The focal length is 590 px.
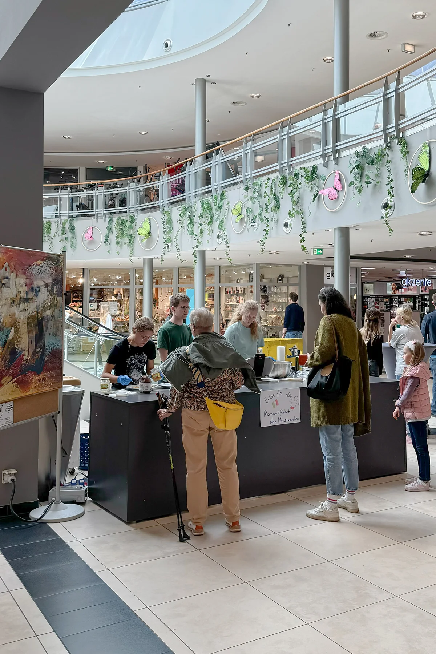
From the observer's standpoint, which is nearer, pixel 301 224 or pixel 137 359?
pixel 137 359

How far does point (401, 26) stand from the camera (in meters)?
11.1

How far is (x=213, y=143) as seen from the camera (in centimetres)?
1859

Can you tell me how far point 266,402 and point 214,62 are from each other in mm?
10081

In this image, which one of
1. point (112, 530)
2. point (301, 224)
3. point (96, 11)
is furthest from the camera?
point (301, 224)

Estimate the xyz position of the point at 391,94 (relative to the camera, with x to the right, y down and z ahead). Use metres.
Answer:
(2.31, -3.09, 7.79)

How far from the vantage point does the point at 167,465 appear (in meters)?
4.55

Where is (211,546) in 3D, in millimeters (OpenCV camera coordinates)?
(-43, 1503, 4008)

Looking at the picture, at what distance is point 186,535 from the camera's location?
4.14m

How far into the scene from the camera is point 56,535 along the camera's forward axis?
4215 millimetres

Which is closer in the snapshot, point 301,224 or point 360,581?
point 360,581

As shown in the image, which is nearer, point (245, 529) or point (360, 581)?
point (360, 581)

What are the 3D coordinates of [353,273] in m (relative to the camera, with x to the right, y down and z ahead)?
(4.32, -1.70, 18.72)

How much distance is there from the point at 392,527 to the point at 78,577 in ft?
7.56

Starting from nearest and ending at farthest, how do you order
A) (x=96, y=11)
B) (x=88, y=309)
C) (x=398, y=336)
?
(x=96, y=11), (x=398, y=336), (x=88, y=309)

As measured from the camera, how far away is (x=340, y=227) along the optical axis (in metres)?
9.06

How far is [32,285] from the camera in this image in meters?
4.29

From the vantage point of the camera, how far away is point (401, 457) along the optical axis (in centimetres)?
586

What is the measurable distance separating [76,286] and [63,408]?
16.6 meters

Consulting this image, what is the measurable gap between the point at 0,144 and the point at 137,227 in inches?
409

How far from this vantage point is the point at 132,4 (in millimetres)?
13727

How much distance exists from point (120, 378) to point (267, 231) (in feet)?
19.4

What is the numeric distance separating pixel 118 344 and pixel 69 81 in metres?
10.4
